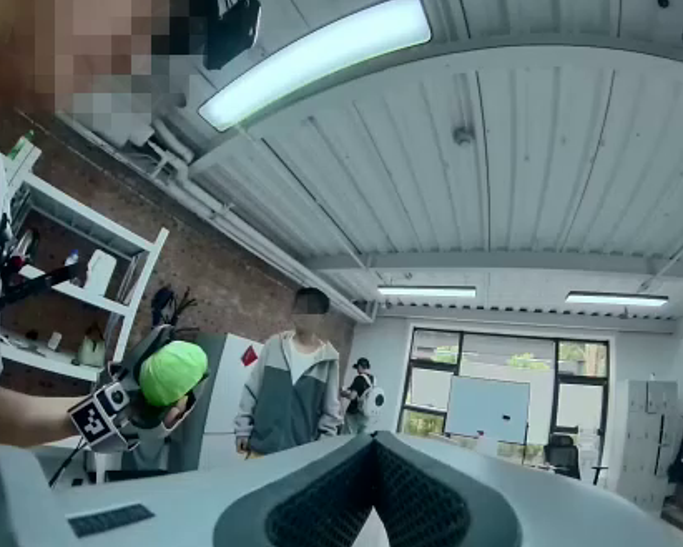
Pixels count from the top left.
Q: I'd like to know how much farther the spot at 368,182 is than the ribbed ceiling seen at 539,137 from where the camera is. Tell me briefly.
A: 84 cm behind.
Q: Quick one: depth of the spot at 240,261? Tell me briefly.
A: Somewhere near 283 cm.
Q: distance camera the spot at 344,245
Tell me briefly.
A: Somewhere near 272 cm.
